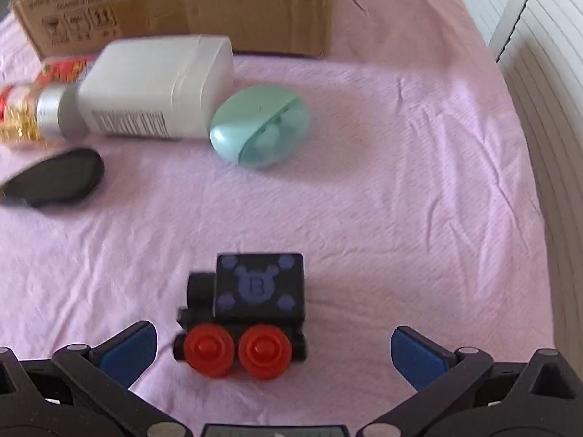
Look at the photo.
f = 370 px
- How wide is the dark toy train, for grasping purposes? [inches]
= 2.0
- Distance of the pink cloth from the lens? [inches]
= 7.3
- how far between the mint case at x=260, y=127 and the dark toy train at x=246, y=315
[inches]
= 3.9
- Estimate how far the pink cloth at x=385, y=210 lies from the capsule bottle at x=17, y=117 in the physical scene. [inches]
= 9.0
